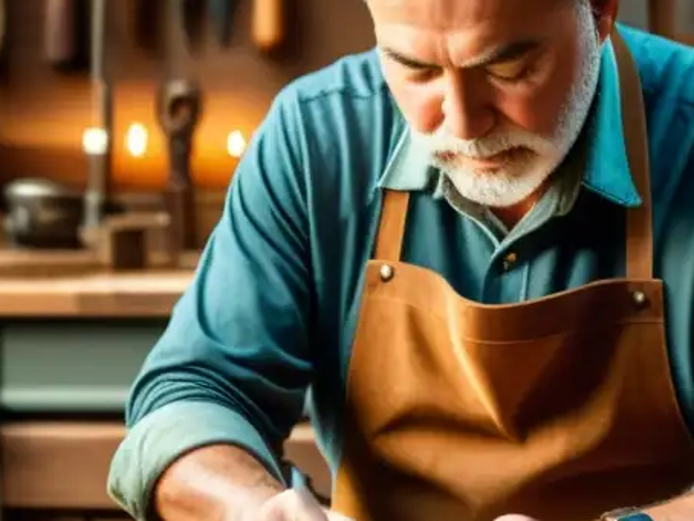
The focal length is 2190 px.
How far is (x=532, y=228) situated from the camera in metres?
2.55

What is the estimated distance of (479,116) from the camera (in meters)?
2.33

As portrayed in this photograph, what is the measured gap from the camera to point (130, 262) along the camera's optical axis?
4219 millimetres

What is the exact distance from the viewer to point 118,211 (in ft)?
15.2

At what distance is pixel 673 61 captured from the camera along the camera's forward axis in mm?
2652

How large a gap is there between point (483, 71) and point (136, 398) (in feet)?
1.86

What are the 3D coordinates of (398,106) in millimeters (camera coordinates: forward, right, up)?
(2523, 59, 177)

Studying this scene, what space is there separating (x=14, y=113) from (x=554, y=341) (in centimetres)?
242

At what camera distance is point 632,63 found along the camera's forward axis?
262 centimetres

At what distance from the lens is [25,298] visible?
13.1 ft

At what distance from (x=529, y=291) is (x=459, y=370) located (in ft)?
0.41

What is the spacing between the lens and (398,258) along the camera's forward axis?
8.56 feet

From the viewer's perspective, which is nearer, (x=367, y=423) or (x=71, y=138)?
(x=367, y=423)

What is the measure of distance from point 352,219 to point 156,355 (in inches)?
11.5

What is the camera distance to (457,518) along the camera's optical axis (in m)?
2.62

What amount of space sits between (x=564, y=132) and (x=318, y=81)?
0.40 meters

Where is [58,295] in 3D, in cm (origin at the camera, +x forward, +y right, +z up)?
(399, -52, -6)

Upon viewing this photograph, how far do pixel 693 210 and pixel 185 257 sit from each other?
1955 millimetres

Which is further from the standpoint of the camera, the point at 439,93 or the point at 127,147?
the point at 127,147

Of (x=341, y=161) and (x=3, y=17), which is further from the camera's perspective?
(x=3, y=17)

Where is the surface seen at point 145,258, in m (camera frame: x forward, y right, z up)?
(4.27, -0.39, 0.00)
